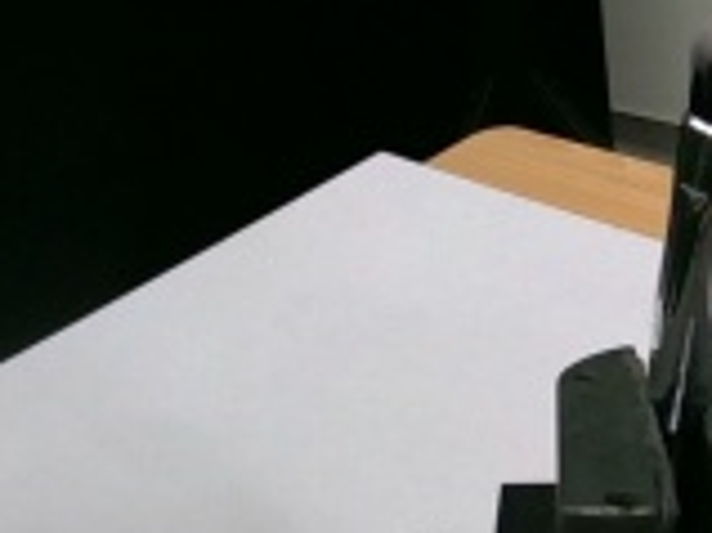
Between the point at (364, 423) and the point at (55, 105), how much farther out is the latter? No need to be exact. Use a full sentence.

The point at (55, 105) sits deeper in the scene than the point at (364, 423), by 78 centimeters.

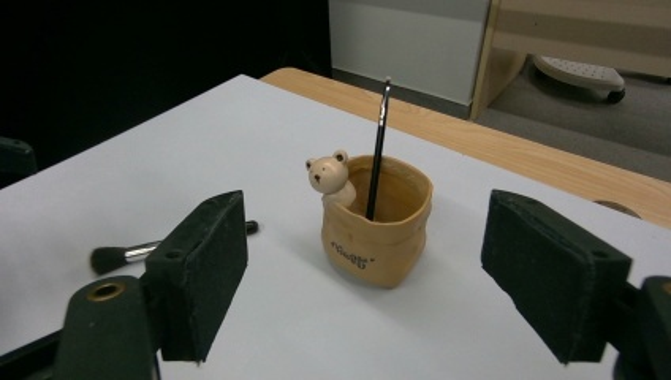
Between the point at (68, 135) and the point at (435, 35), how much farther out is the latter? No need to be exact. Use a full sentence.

The point at (435, 35) sits deeper in the scene than the point at (68, 135), by 37 centimeters.

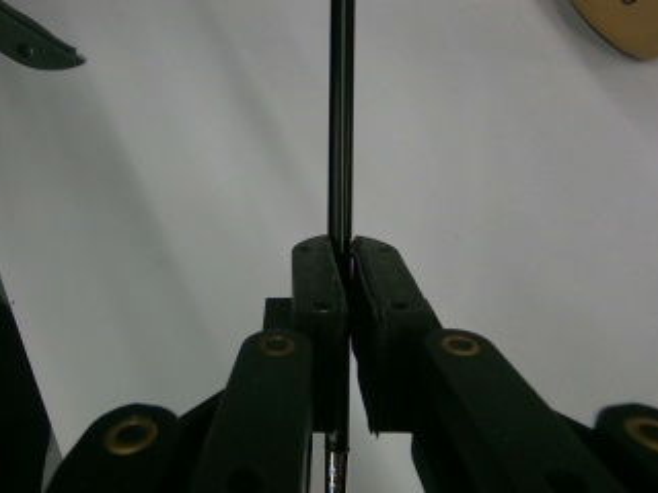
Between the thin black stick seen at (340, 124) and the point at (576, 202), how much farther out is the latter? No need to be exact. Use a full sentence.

The point at (576, 202) sits deeper in the scene than the thin black stick seen at (340, 124), by 12 centimeters.

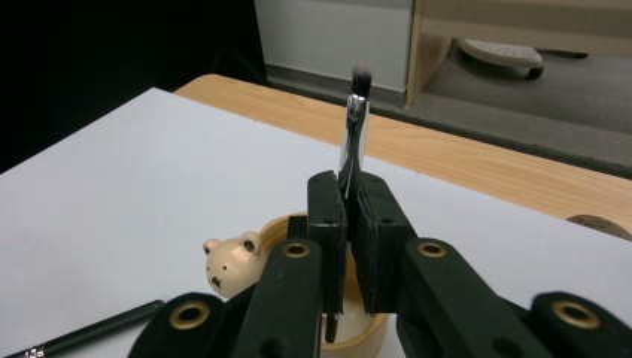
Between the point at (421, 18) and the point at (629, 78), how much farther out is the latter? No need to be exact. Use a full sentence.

The point at (629, 78) sits deeper in the scene than the point at (421, 18), by 23 centimeters.

